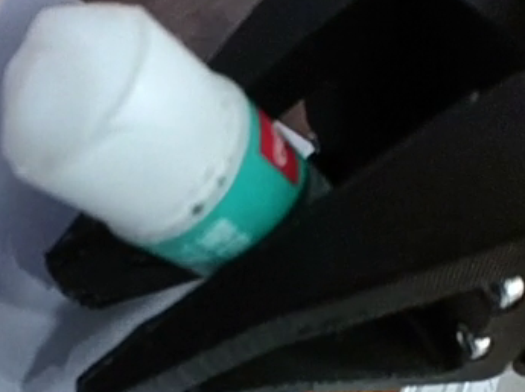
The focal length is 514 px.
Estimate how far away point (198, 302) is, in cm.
6.5
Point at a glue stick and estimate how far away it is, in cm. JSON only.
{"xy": [134, 139], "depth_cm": 4.5}
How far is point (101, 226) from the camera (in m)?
0.080
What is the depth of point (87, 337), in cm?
10.0
